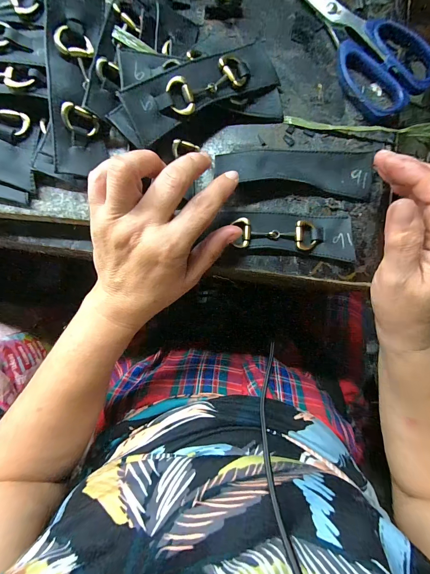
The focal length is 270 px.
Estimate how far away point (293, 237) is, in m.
0.227
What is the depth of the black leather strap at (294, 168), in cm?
23.3
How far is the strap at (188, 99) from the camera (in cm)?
21.6
